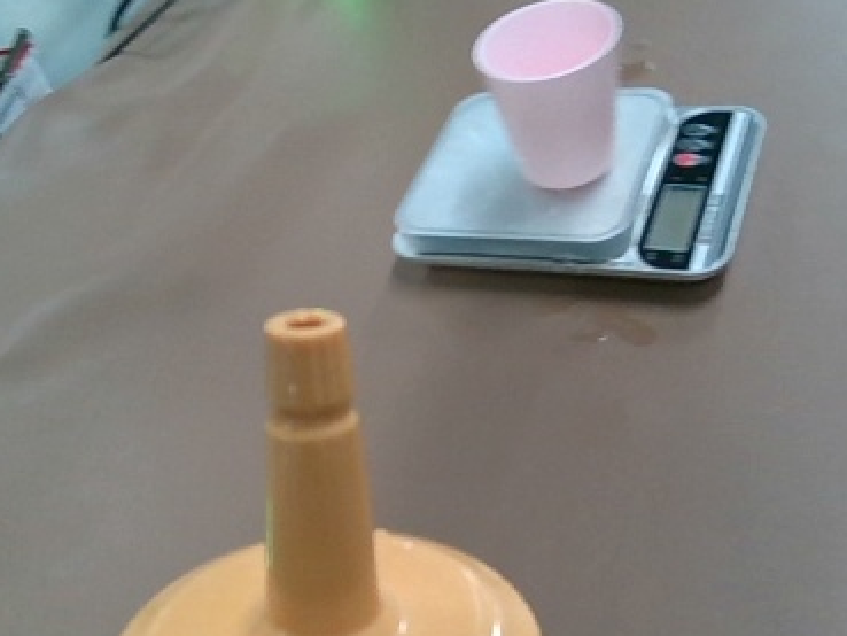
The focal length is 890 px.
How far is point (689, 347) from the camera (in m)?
0.463
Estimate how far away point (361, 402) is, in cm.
50.4
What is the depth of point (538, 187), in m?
0.524
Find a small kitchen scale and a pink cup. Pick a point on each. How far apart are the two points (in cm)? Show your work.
Small kitchen scale: pixel (666, 214), depth ≈ 50.3 cm
Pink cup: pixel (547, 53), depth ≈ 51.1 cm
Gap across the image ≈ 11.5 cm
Depth gap = 51.1 - 50.3 = 0.8 cm
Straight-line distance = √(gap across the image² + depth gap²) = √(11.5² + 0.8²) = 11.5 cm
